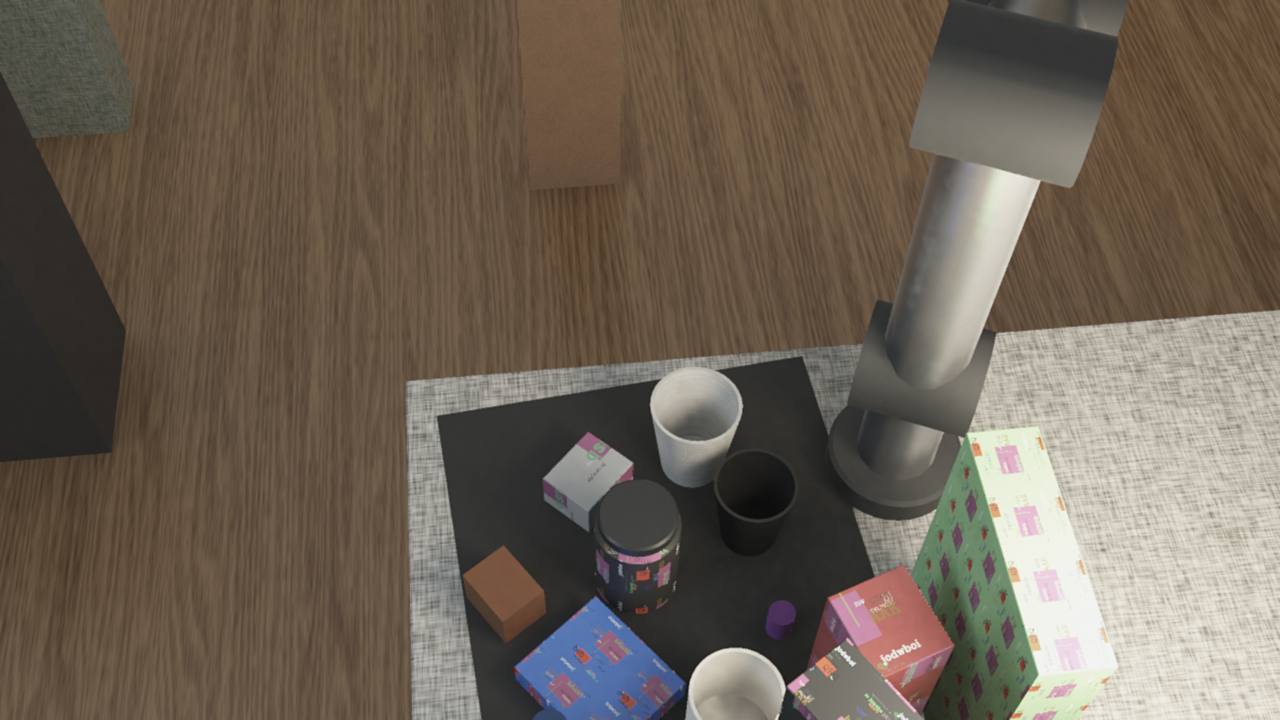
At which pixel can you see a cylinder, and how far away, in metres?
[780,620], 1.257 metres

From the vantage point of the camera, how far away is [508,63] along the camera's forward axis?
288.5cm

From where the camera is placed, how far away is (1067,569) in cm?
98.4

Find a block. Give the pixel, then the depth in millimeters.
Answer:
(504, 594), 1252 millimeters

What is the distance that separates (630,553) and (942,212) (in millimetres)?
402

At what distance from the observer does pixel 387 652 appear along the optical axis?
215.6 cm

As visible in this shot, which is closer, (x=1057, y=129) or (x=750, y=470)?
(x=1057, y=129)

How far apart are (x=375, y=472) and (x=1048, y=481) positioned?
1.506 meters

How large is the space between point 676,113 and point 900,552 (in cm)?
163.4

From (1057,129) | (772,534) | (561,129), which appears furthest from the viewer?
(561,129)

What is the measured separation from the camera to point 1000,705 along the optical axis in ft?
3.367

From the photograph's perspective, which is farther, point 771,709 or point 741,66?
point 741,66

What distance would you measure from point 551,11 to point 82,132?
1.033 m

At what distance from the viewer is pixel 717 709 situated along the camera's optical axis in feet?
4.065

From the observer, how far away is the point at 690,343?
2494 millimetres

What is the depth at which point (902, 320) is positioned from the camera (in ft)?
3.747

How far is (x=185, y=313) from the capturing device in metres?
2.514

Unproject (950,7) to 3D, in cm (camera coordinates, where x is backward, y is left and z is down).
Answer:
(-88.7, -19.5, -22.2)

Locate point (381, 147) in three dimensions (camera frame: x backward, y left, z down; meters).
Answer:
(-2.748, 0.504, -0.414)
